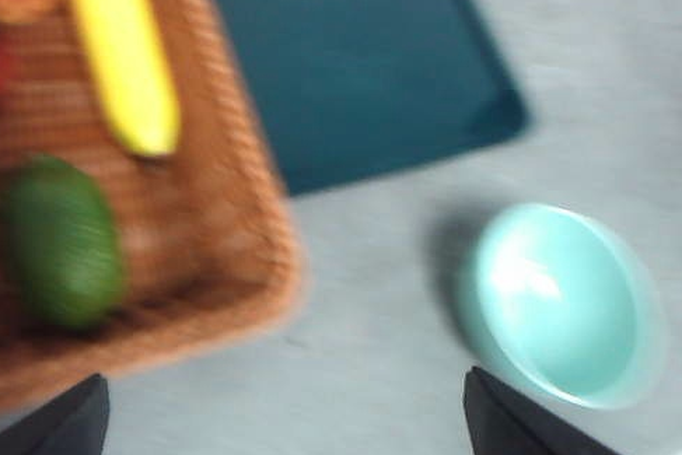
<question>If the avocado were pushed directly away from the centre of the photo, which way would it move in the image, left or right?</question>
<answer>left</answer>
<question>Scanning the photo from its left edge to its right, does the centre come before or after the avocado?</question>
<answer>after</answer>
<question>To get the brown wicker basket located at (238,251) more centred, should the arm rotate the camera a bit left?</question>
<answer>yes</answer>
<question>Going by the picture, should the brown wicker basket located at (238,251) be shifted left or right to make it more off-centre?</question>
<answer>left</answer>
